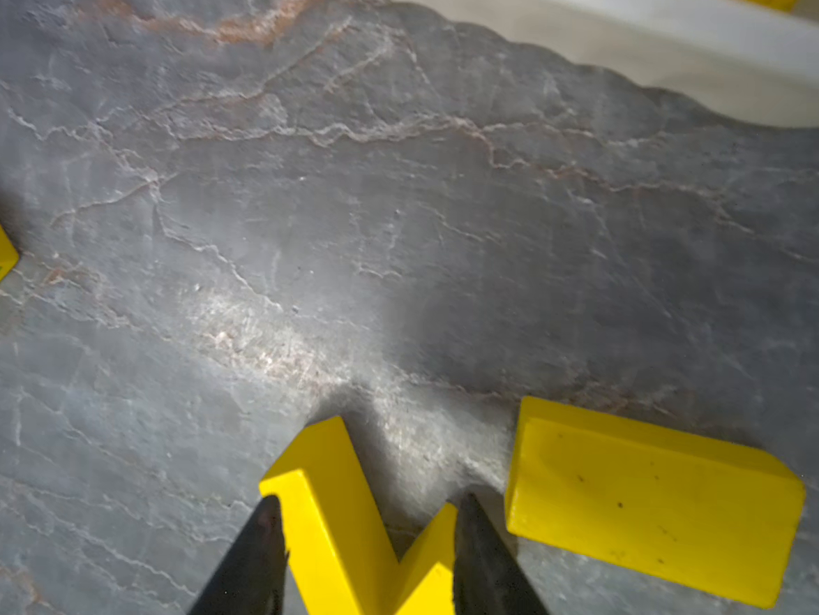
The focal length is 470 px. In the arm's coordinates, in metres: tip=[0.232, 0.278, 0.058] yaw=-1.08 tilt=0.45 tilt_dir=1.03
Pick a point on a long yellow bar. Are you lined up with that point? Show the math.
Long yellow bar: pixel (344, 546)
Where the gripper would land: (402, 429)
Gap right in the image ≈ -0.010 m
Gap up in the image ≈ -0.019 m
Image right, in the arm's axes = (cos(yaw), sin(yaw)) = (cos(-1.08), sin(-1.08)) = (0.471, -0.882)
Image up, in the arm's axes = (-sin(yaw), cos(yaw)) = (0.882, 0.471)
Move = gap right · image right + gap up · image up = -0.010 · (0.471, -0.882) + (-0.019) · (0.882, 0.471) = (-0.021, 0.000) m
Target = tip + move = (0.232, 0.278) + (-0.021, 0.000) = (0.211, 0.278) m
Distance to move = √((-0.021)² + 0.000²) = 0.021 m
Lined up (within 0.02 m)? 0.021 ≥ 0.02, so no
